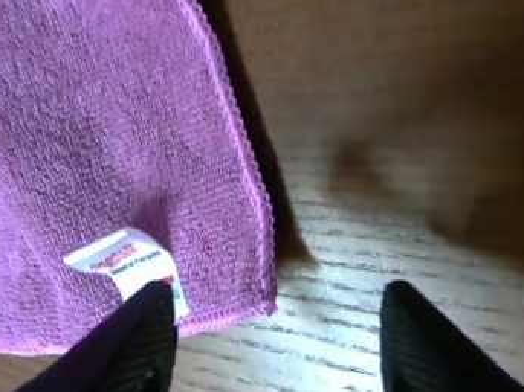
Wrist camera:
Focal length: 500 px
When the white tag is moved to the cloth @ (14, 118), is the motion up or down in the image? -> Up.
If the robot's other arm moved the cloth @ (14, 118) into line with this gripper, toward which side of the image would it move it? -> Right.
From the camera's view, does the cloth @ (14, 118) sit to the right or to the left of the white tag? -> Left.
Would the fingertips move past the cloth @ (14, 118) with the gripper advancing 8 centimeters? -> Yes.
